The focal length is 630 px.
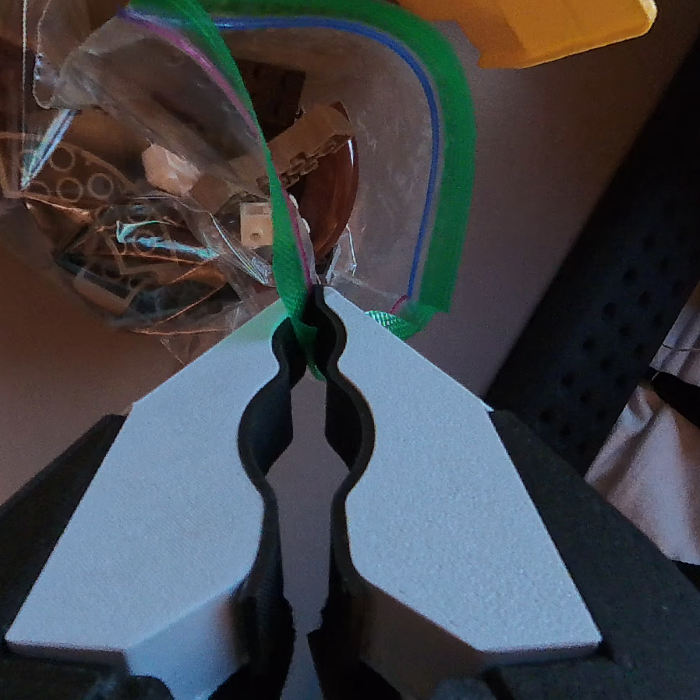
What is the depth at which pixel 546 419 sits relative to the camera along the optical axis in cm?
33.4

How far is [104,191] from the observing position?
0.491 ft

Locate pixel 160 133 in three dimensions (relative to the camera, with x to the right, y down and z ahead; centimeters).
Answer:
(-4.6, -5.2, 14.8)

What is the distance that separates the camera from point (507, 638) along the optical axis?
0.216ft

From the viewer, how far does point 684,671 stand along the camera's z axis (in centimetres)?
6.4

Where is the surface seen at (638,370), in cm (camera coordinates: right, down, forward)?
(16.4, 1.2, 37.1)

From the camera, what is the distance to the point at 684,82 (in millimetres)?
340

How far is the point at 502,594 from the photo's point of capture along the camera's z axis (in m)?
0.070

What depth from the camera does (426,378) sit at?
0.104m

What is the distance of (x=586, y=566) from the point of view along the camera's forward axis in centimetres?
7.4

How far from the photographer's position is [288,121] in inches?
7.35
